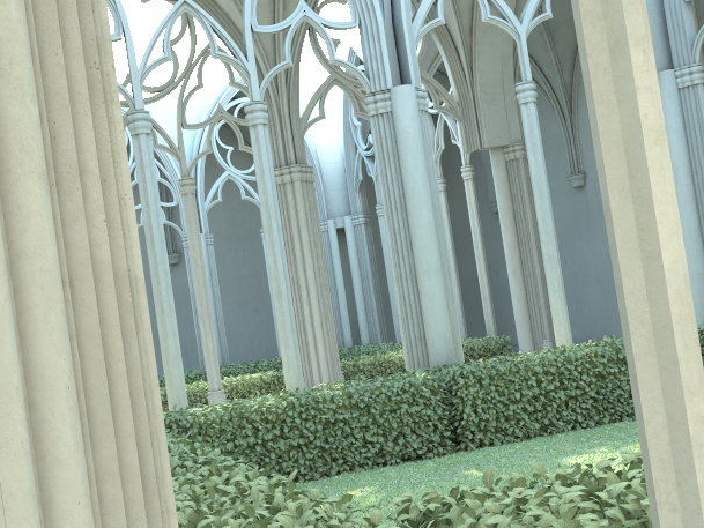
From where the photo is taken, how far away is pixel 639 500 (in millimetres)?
3136

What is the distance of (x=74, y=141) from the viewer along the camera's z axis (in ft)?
7.03

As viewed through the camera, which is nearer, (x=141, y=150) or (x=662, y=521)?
(x=662, y=521)

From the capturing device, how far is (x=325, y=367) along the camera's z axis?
15680 millimetres

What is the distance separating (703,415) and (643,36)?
0.98 m

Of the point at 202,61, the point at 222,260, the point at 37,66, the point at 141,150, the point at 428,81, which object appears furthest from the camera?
the point at 222,260

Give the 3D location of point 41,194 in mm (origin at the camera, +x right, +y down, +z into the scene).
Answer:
(-622, -139, 2033)

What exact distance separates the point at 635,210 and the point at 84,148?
1.38m

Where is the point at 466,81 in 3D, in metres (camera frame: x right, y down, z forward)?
(1.89, -3.03, 17.16)

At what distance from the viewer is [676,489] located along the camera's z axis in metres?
2.62

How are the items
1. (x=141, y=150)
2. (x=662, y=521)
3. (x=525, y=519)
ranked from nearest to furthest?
(x=662, y=521) → (x=525, y=519) → (x=141, y=150)

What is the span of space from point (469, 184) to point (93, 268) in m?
17.0

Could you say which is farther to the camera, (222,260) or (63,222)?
(222,260)

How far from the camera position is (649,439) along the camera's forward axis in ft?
8.65

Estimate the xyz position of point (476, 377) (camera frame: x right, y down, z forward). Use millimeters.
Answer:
(1284, 1169, 10601)

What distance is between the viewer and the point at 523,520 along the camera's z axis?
309 cm

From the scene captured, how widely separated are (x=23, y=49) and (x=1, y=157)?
235 millimetres

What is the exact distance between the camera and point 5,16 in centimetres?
203

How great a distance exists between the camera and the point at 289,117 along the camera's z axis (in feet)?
52.8

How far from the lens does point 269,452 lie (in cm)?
983

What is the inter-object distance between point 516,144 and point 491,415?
24.6ft

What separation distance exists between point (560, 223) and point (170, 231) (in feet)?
34.6
